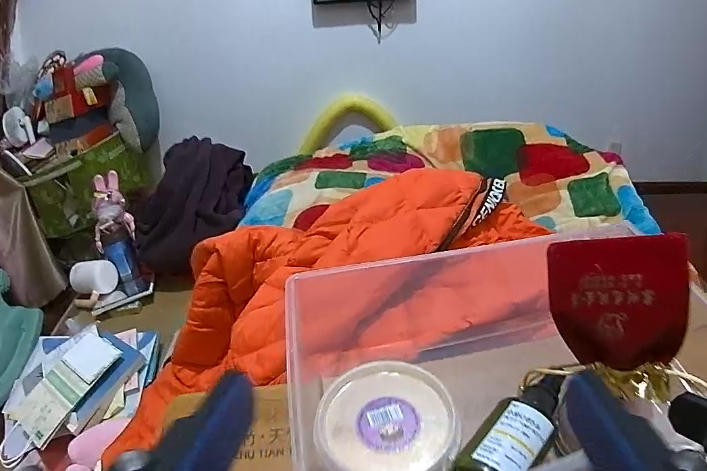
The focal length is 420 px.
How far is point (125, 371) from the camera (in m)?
0.579
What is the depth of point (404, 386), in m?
0.193
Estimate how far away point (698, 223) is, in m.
1.824
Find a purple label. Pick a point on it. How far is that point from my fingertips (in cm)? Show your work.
Where the fingertips would meet: pixel (410, 368), depth ≈ 13.1 cm
Purple label: pixel (389, 422), depth ≈ 17.9 cm
Ahead = object depth − fingertip depth = 17.9 − 13.1 = 4.8 cm
Right of the fingertips ≈ -0.9 cm
Down from the fingertips ≈ 3.9 cm
Total distance = √(ahead² + right² + down²) = √(4.8² + (-0.9)² + 3.9²) = 6.2 cm
